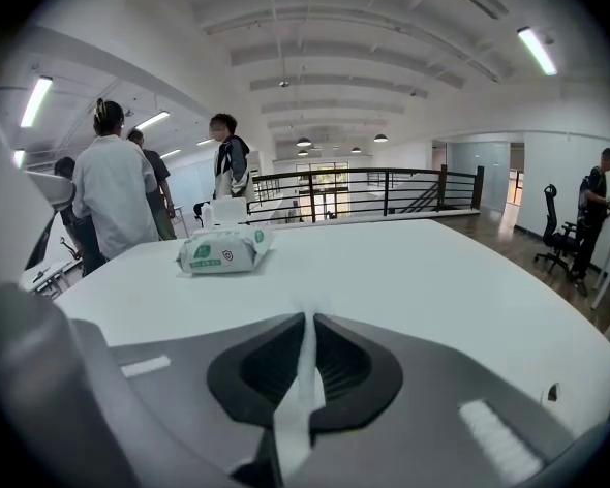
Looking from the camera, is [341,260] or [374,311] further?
[341,260]

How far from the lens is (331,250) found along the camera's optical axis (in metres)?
0.311

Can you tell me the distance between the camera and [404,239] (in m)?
0.320

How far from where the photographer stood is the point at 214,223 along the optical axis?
293mm

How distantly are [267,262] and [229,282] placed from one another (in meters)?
0.081

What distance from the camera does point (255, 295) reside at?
0.207 metres

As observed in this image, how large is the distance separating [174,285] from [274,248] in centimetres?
21.4

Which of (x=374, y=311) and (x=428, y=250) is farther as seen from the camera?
(x=428, y=250)

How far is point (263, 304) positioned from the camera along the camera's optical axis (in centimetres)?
18.9

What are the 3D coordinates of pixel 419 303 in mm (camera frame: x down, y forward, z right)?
(73, 156, 137)

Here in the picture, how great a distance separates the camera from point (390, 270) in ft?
0.738

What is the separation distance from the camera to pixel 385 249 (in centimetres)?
29.0

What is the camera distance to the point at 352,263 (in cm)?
25.9

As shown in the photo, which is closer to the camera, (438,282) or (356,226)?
(438,282)

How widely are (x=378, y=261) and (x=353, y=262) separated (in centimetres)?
4.6

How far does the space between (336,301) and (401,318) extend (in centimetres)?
7.7

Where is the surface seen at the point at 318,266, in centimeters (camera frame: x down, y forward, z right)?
(3.8, 26.2, 2.4)
